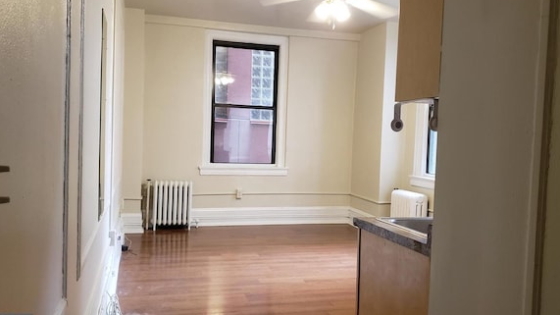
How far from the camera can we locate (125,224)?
559cm

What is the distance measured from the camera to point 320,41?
655cm

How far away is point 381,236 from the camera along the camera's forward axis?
6.52ft

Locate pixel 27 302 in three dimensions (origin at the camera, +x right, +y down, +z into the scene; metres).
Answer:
(-0.53, 0.31, 0.95)

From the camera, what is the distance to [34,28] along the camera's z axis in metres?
0.99

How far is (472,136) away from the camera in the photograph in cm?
108

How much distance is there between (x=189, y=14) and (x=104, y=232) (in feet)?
12.2

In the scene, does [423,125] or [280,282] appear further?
[423,125]

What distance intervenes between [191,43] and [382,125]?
2.82m

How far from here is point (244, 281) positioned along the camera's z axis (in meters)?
3.89

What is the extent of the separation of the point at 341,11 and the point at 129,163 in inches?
126

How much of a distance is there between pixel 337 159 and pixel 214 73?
7.35ft

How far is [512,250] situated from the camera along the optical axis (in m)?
0.93

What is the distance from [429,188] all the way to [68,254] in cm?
464

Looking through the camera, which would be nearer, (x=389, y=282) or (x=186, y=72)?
(x=389, y=282)

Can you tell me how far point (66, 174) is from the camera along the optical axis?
54.3 inches

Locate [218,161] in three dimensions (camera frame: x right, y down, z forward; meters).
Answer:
(-0.88, 0.06, 6.34)

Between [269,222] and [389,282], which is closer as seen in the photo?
[389,282]

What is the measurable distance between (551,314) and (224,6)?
515 cm

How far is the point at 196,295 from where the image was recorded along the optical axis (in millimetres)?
3505

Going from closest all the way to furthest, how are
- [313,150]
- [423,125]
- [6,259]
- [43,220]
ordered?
[6,259] < [43,220] < [423,125] < [313,150]

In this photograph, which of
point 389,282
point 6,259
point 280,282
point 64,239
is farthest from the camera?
point 280,282

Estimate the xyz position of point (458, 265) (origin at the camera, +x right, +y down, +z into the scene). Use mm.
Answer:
(460, 278, 1129)
